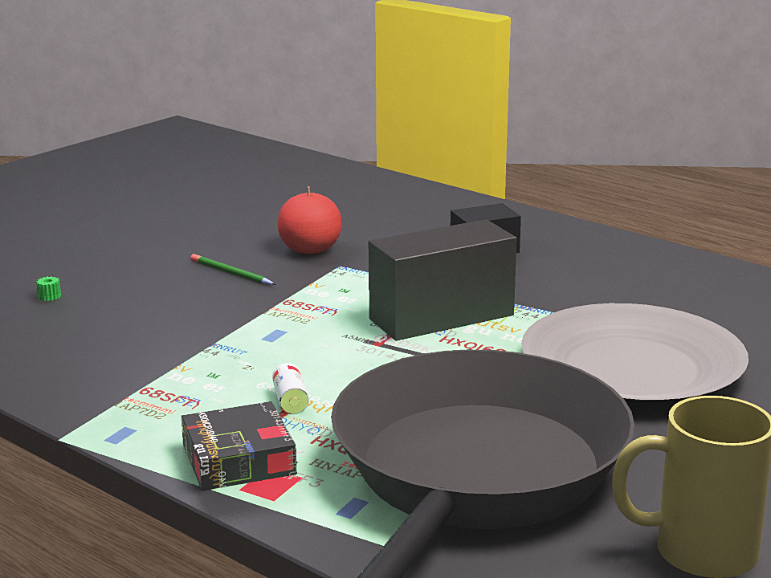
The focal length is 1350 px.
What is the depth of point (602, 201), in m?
4.105
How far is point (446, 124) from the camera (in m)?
2.504
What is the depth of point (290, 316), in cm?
136.2
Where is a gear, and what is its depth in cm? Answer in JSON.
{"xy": [48, 288], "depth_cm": 139.8}
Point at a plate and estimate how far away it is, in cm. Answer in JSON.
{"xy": [641, 349], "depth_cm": 127.8}
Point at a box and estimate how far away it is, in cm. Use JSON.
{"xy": [441, 278], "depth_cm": 130.5}
